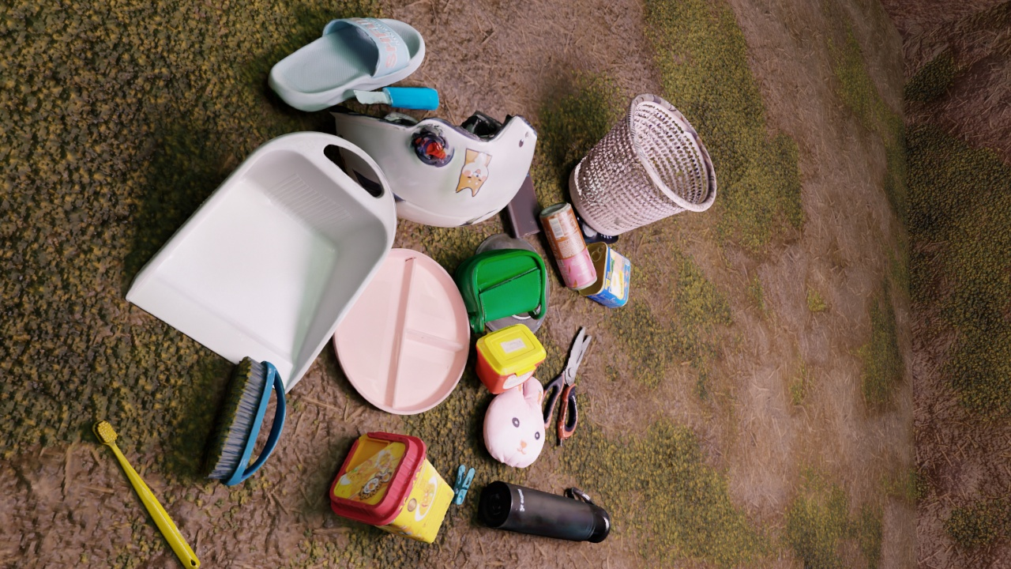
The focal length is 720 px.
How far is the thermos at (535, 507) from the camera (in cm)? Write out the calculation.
Opposite edges: (478, 504), (610, 519)
Real span parallel to the image plane ≈ 20.8 cm
Span in pixels = √((610 − 478)² + (519 − 504)²) = 133 px
Distance = focal length × real span ÷ span in pixels = 720 × 20.8 ÷ 133 = 112.6 cm
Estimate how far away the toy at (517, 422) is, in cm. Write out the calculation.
Opposite edges: (528, 378), (528, 466)
Real span parallel to the image plane ≈ 13.6 cm
Span in pixels = 466 − 378 = 88 px
Distance = focal length × real span ÷ span in pixels = 720 × 13.6 ÷ 88 = 111.3 cm
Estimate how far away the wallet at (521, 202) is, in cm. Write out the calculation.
Opposite edges: (525, 177), (539, 231)
Real span parallel to the image plane ≈ 9.4 cm
Span in pixels = √((539 − 525)² + (231 − 177)²) = 56 px
Distance = focal length × real span ÷ span in pixels = 720 × 9.4 ÷ 56 = 120.9 cm
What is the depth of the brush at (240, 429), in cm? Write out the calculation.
Opposite edges: (269, 362), (226, 485)
Real span parallel to the image plane ≈ 14.7 cm
Span in pixels = √((269 − 226)² + (485 − 362)²) = 130 px
Distance = focal length × real span ÷ span in pixels = 720 × 14.7 ÷ 130 = 81.4 cm
